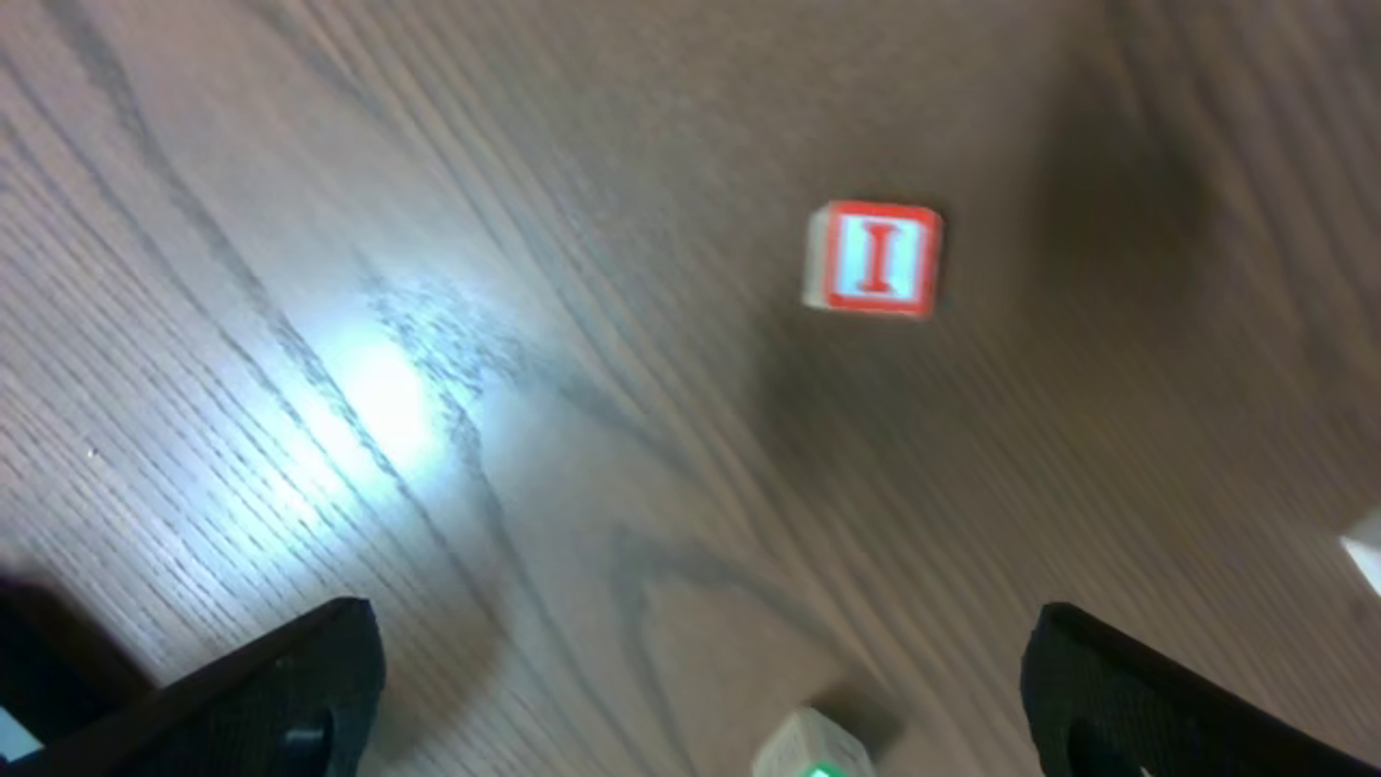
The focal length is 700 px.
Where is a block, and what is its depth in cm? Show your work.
Pixel: (870, 240)
Edge pixels: (867, 311), (877, 204)
Apparent size = √((877 - 867)² + (311 - 204)²) = 107 px
Actual size ≈ 2.9 cm
Depth = focal length · actual size / apparent size = 700 · 2.9 / 107 = 19.0 cm
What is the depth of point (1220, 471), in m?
0.234
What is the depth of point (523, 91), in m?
0.214
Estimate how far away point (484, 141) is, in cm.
21.6
